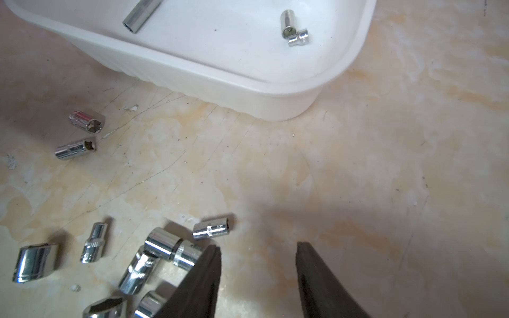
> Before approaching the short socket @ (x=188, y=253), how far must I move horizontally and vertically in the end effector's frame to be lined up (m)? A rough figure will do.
left: 0.05 metres, then down: 0.03 metres
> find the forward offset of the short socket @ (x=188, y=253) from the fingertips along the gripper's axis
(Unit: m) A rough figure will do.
approximately 0.02 metres
